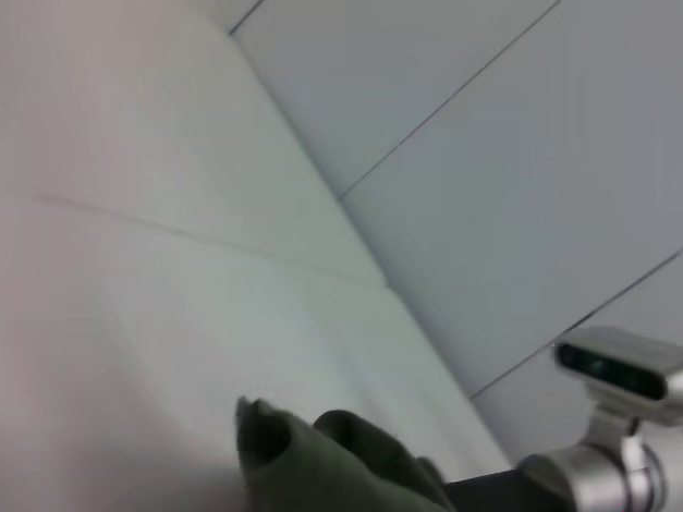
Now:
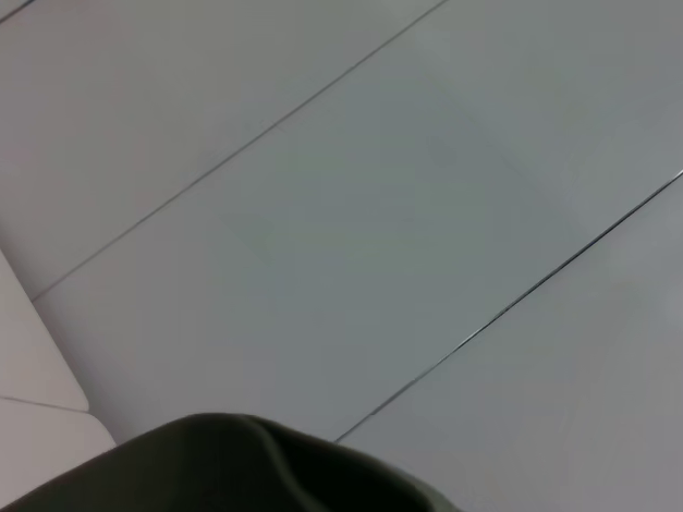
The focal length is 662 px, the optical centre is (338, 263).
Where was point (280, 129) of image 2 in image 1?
[534, 30]
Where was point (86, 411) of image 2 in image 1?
[385, 285]
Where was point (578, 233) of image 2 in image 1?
out of view
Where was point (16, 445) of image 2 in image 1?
[347, 303]
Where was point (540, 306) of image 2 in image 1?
out of view
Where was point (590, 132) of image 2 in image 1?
out of view
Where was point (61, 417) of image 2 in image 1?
[370, 287]
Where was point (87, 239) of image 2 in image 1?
[373, 148]
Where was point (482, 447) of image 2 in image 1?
out of view
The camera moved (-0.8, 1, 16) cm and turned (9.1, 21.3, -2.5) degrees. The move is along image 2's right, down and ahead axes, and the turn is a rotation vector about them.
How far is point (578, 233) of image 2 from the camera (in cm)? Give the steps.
Match in image 1: out of view, so can't triangulate
Estimated depth ~ 83.4 cm
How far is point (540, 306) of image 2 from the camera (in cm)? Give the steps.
Match in image 1: out of view, so can't triangulate
Estimated depth ~ 81.5 cm
